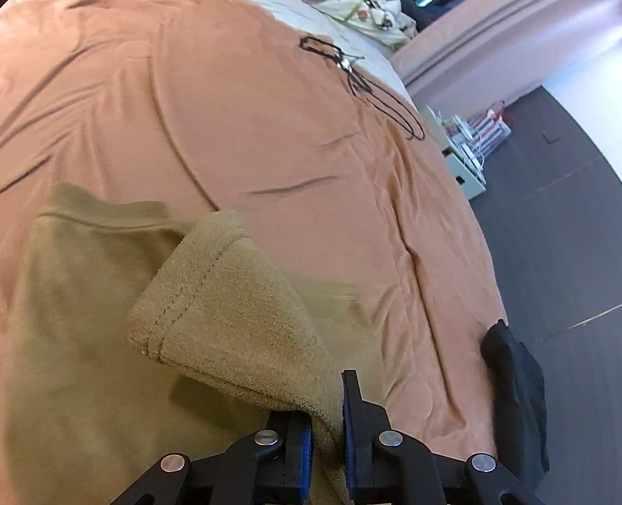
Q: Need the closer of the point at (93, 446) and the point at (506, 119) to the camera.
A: The point at (93, 446) is the nearer one.
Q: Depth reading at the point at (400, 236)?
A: Around 40.8 cm.
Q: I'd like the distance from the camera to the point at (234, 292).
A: The point at (234, 292) sits about 10.2 cm away.
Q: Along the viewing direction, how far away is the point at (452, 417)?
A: Roughly 28.7 cm.
